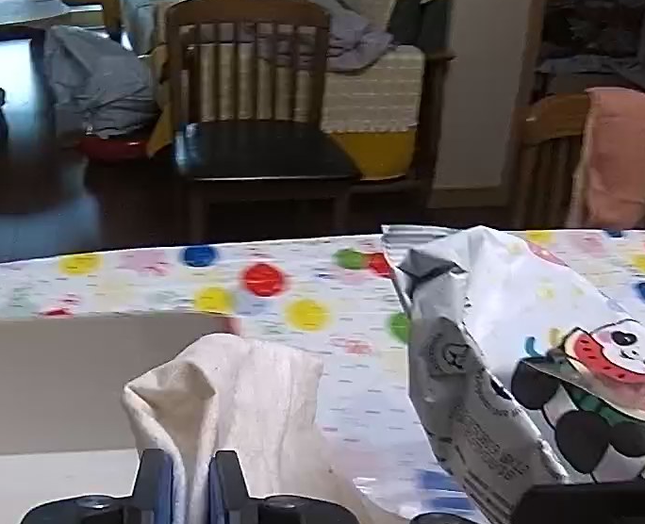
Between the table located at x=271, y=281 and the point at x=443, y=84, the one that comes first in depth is the table located at x=271, y=281.
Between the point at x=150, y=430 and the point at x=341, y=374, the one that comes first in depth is the point at x=150, y=430.
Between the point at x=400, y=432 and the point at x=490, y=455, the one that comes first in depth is the point at x=490, y=455.
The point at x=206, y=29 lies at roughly 181 centimeters from the camera.
